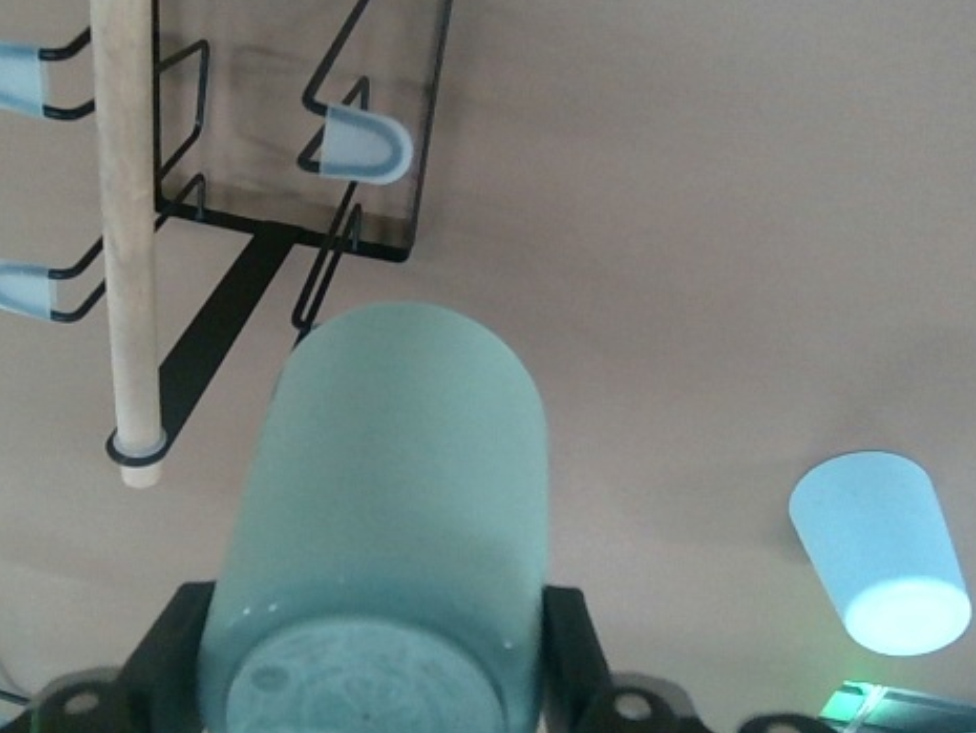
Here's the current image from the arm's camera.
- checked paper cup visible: Nope.
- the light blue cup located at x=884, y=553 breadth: 6.6 centimeters.
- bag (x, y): No bag in view.
